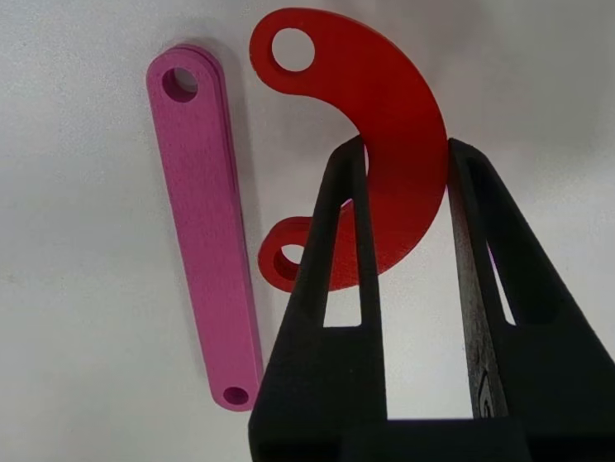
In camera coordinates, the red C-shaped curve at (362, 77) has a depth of 5 in.
